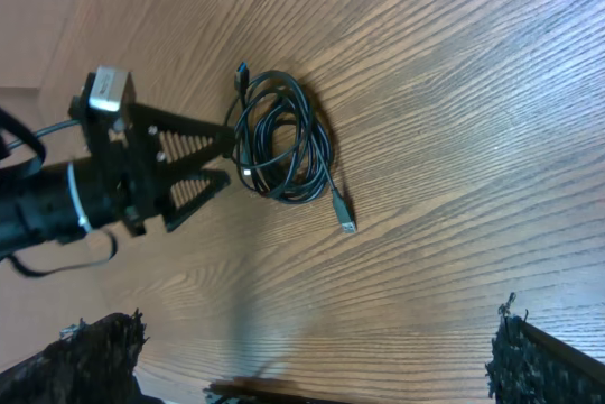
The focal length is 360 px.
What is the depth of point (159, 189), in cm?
26.3
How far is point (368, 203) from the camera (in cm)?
34.8
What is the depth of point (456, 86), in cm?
27.4
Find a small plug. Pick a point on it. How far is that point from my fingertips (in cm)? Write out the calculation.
Where the fingertips would meet: pixel (319, 333), depth: about 9.5 cm
Small plug: pixel (342, 211), depth: about 35.5 cm
Ahead = object depth - fingertip depth = 35.5 - 9.5 = 26.0 cm
Right of the fingertips: about 2.1 cm
Down from the fingertips: about -2.4 cm
Total distance = sqrt(ahead^2 + right^2 + down^2) = sqrt(26.0^2 + 2.1^2 + (-2.4)^2) = 26.2 cm
